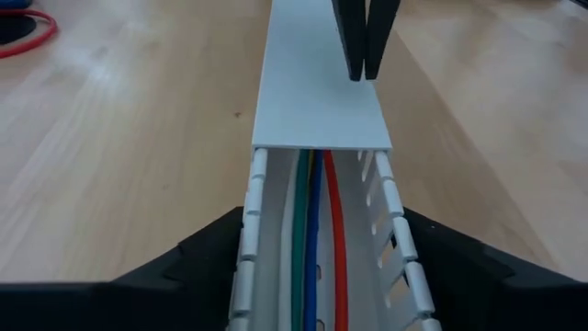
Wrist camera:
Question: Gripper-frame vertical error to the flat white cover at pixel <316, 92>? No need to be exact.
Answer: up by 0.04 metres

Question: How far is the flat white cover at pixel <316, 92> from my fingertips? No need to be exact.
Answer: approx. 0.06 metres

